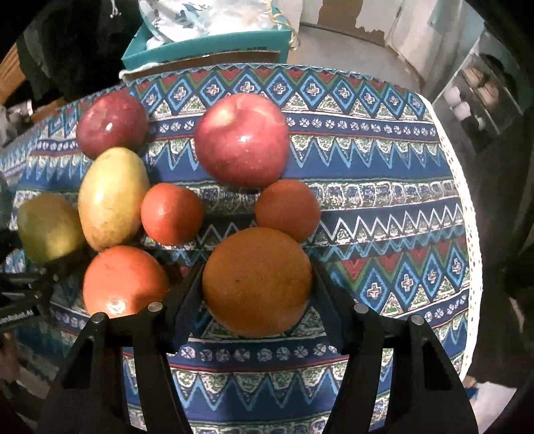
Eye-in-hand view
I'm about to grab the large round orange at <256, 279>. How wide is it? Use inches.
Roughly 2.2 inches
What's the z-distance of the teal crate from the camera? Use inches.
Roughly 11.5 inches
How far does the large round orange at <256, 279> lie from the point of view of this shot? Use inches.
Roughly 3.6 inches
